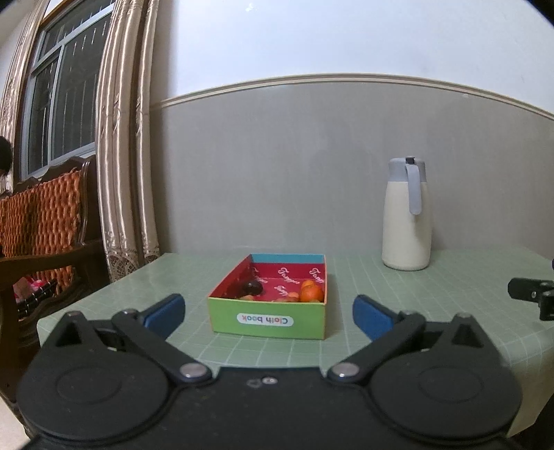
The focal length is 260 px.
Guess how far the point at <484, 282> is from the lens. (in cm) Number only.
40.6

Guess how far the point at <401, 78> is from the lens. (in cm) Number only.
62.5

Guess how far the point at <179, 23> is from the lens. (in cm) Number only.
73.7

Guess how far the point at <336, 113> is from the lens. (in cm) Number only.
69.3

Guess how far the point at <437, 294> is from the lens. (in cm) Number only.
40.4

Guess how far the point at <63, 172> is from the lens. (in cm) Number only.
81.6

